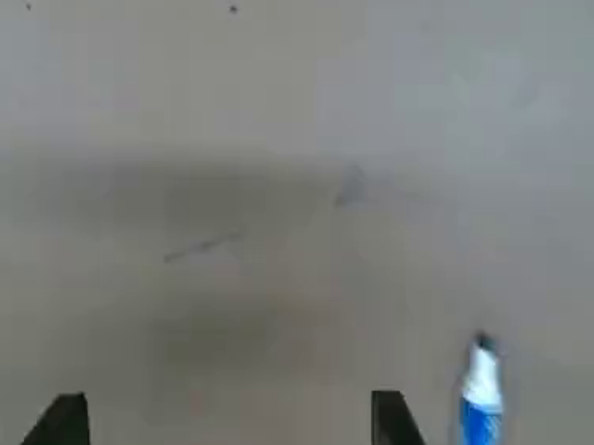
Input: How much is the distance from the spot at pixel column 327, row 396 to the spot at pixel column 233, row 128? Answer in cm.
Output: Around 14.0 centimeters.
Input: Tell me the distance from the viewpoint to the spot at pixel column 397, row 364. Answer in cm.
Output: Estimated at 30.5 centimeters.
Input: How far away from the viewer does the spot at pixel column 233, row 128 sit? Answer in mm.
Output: I'd estimate 298 millimeters.
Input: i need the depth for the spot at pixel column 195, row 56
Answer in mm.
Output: 295 millimeters from the camera.
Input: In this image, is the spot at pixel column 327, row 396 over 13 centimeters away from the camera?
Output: yes
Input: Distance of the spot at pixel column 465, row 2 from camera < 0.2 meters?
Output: no
